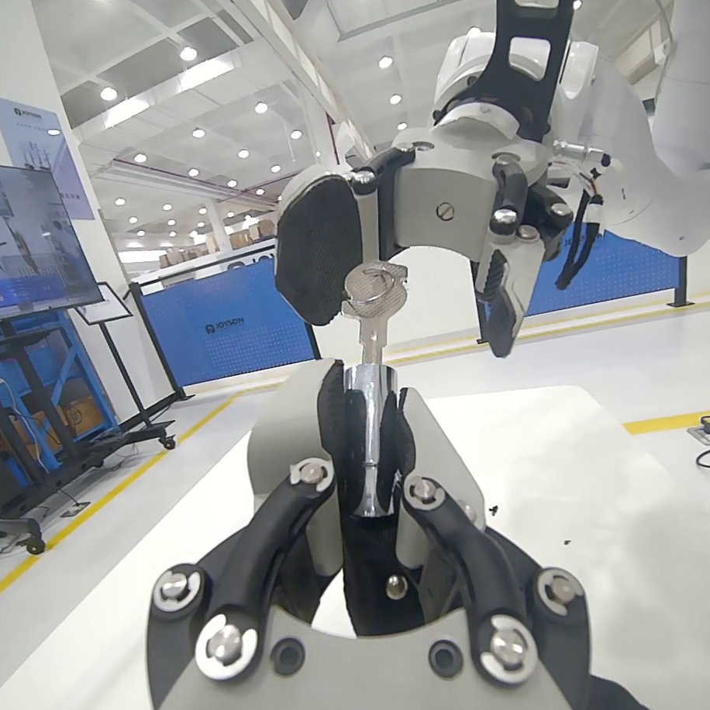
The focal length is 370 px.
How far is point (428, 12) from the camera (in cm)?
356.7
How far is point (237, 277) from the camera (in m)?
3.215
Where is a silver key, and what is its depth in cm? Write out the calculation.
Position in the image: (376, 286)
Endpoints: (341, 308), (393, 314)
Size in the image = √((393 − 341)² + (314 − 308)²) = 52 px
True size ≈ 2.1 cm
Distance = focal length × true size ÷ size in the image = 370 × 2.1 ÷ 52 = 14.9 cm
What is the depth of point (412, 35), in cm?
382.8
